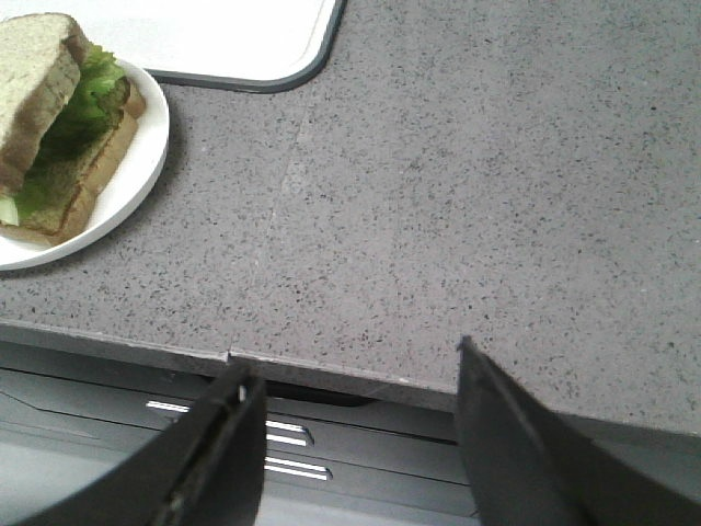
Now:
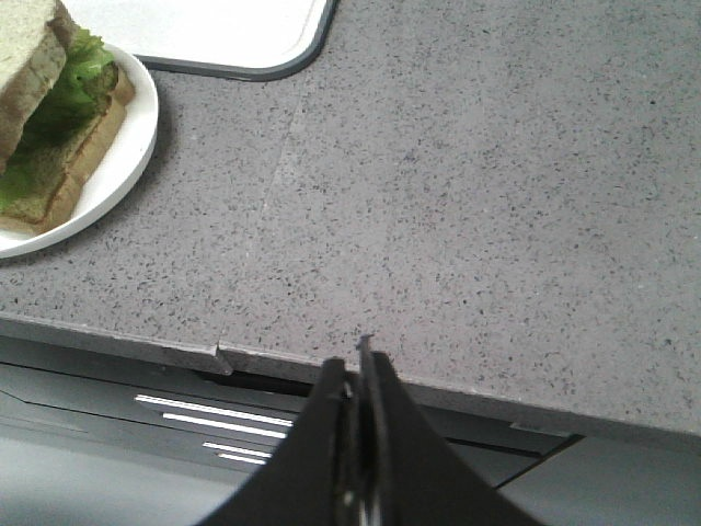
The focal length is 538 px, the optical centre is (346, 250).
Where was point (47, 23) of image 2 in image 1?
[62, 41]
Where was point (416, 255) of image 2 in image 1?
[422, 262]
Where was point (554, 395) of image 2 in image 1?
[559, 398]
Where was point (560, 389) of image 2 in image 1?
[564, 392]
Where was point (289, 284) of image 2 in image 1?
[298, 291]
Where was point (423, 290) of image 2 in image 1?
[429, 296]
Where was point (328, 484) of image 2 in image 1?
on the gripper
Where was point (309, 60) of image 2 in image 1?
[315, 72]
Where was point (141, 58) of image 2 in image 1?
[152, 72]
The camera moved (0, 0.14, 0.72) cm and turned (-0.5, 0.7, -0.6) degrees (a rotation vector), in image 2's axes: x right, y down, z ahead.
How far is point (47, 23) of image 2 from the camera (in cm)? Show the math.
Match in image 1: (62, 41)
Lens distortion: small
With the camera's turn undone = (62, 41) rotated by (0.5, -0.7, 0.6) degrees = (55, 31)
Shift in x = 55 - 47 = 8 px, too small to triangulate
Depth ≈ 30.4 cm
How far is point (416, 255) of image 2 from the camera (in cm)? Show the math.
Match in image 1: (422, 262)
Lens distortion: small
With the camera's turn undone = (422, 262) rotated by (0.5, -0.7, 0.6) degrees = (415, 258)
Shift in y = 258 - 255 = 3 px, too small to triangulate
Depth ≈ 31.0 cm
